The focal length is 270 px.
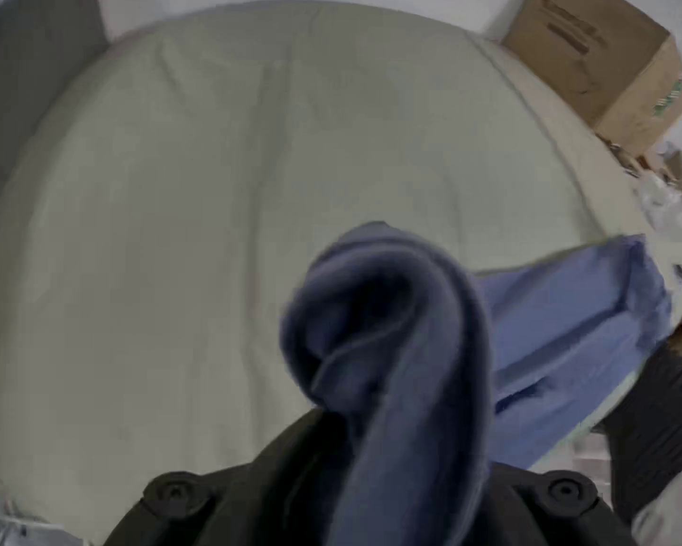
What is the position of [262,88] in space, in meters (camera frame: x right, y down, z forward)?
(-0.123, -0.272, 0.333)

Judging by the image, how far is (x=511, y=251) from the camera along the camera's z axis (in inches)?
10.17

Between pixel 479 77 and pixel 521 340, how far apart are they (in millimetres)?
597

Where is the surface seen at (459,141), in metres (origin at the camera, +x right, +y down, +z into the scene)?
(0.164, -0.188, 0.327)

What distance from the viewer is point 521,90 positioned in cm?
48.6

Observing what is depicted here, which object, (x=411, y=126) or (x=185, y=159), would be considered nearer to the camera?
(x=185, y=159)

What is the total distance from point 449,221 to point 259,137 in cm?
23.7

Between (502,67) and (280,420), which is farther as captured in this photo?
(502,67)

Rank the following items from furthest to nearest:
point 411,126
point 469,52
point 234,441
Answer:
point 469,52 > point 411,126 > point 234,441

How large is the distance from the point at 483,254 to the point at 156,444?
35.1 cm

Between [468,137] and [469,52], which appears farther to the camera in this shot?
[469,52]

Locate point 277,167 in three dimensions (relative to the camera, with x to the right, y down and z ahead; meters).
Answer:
(-0.069, -0.111, 0.269)

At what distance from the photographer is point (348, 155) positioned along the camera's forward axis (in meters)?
0.287

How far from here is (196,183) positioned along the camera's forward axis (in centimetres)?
25.2

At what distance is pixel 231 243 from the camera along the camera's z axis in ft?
0.751

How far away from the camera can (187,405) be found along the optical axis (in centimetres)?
17.3

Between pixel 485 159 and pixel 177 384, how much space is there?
17.17 inches

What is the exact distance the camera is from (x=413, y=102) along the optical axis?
0.354 metres

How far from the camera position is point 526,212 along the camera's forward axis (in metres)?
0.288

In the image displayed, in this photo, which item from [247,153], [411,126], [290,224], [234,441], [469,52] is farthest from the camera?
[469,52]

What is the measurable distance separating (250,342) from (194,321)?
5.2cm

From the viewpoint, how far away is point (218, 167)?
0.263m

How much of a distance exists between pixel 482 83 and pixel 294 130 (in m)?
0.462
